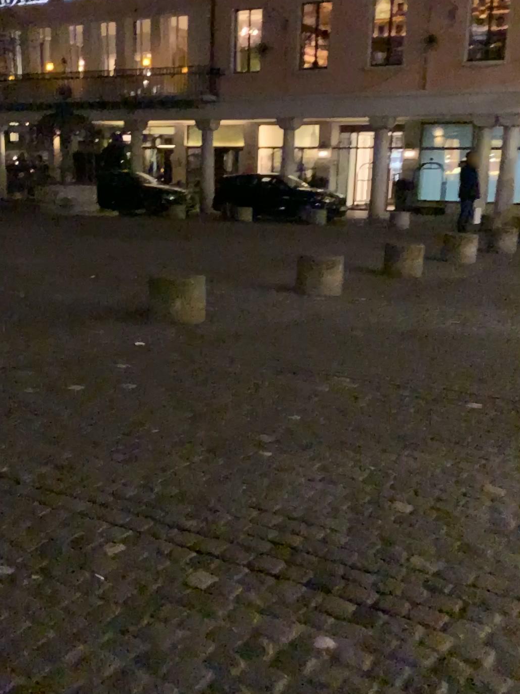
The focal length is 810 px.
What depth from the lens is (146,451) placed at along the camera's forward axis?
12.1ft

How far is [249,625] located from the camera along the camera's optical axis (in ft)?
7.46

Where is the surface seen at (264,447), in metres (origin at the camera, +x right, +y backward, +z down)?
(0.02, -3.79, 0.47)

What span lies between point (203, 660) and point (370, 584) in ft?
2.17

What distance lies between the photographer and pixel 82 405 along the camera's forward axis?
14.4 feet

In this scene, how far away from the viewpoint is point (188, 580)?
8.24ft

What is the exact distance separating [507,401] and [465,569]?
2.13m

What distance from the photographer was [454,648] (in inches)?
86.8

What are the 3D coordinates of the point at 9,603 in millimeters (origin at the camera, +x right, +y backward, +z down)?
(-740, -2348, 760)

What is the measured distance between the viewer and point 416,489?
3325 millimetres

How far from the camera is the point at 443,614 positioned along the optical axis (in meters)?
2.37

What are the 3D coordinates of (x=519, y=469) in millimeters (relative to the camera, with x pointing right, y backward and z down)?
(1130, -3564, 540)

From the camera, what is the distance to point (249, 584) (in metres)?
2.51

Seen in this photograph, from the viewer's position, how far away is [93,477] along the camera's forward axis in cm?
334
